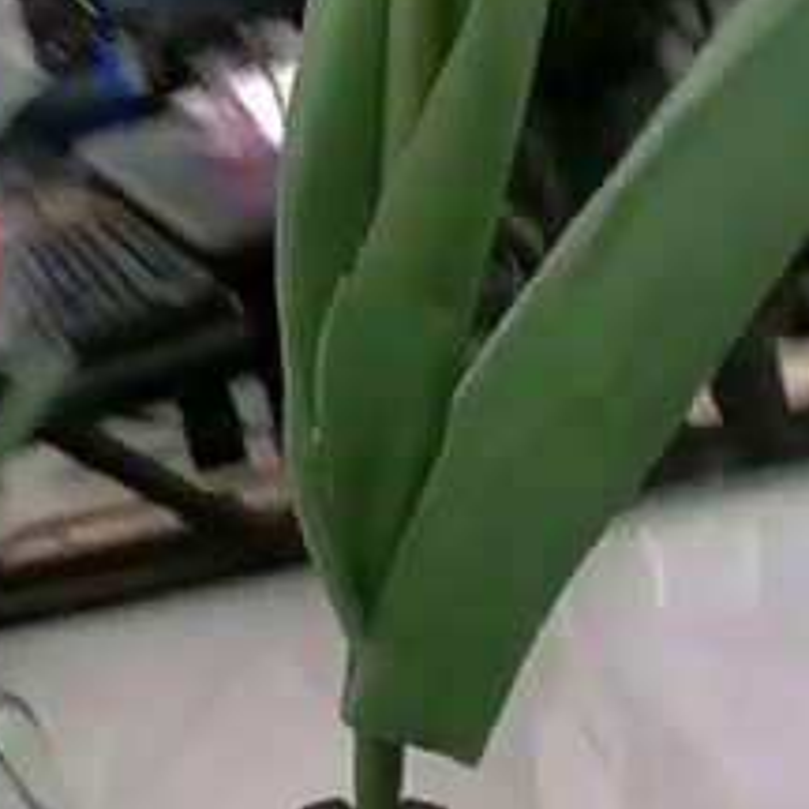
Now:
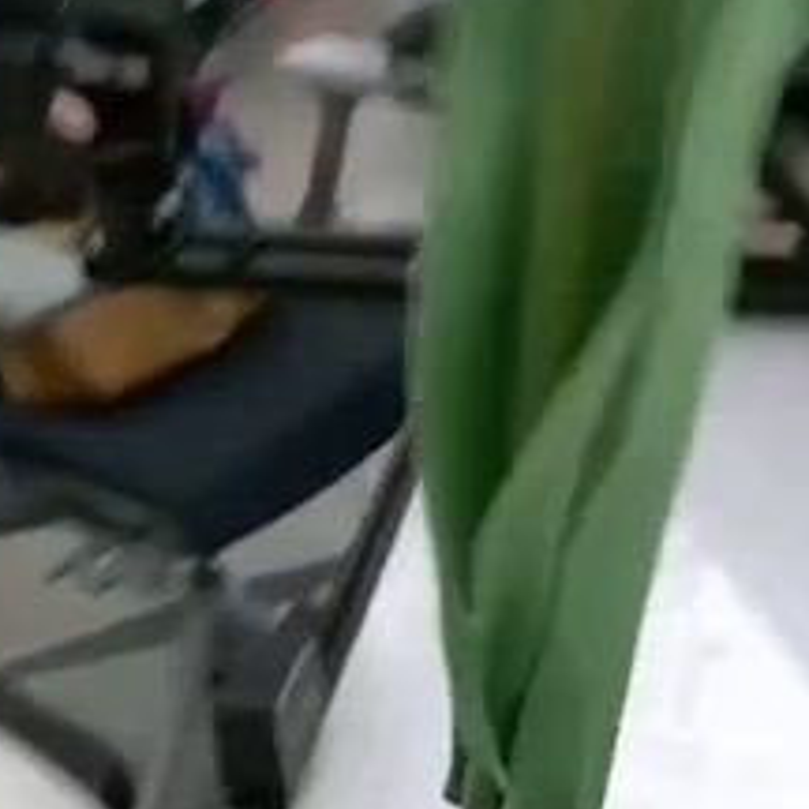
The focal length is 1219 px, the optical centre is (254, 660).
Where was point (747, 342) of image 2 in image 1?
[194, 603]
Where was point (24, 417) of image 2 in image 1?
out of view
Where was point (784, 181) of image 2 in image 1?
[167, 471]
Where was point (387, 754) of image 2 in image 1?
out of view
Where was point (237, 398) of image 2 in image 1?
out of view
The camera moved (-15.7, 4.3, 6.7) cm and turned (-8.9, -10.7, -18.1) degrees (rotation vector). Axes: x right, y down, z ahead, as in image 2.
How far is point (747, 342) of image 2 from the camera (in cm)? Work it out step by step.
In image 1: (194, 603)
Lens distortion: small
Without the rotation = (194, 603) rotated by (8.9, 10.7, 18.1) degrees = (472, 431)
Disparity in x = 472 - 747 = -275 px
Pixels from centre = 472 - 254 = 218 px
Depth = (focal length × move right - pixels from centre × move ahead) / disparity = (1219 × (-15.7) - 218 × 6.7) / (-275) = (-19138.3 - 1460.6) / (-275) = -20598.9 / (-275) = 74.9 cm
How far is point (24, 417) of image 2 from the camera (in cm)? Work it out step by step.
In image 1: out of view, so can't triangulate
Depth ≈ 122.9 cm
